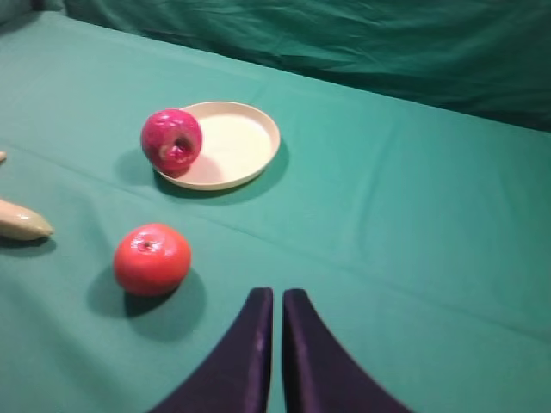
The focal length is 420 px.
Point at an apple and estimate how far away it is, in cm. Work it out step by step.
Pixel: (151, 262)
Opposite edges: (114, 259), (190, 259)
Size in the image = 190 − 114 = 76 px
Actual size ≈ 7.5 cm
Distance = focal length × actual size ÷ size in the image = 420 × 7.5 ÷ 76 = 41.4 cm
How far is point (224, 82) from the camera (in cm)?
73.8
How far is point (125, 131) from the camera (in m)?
0.64
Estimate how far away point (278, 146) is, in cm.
62.0
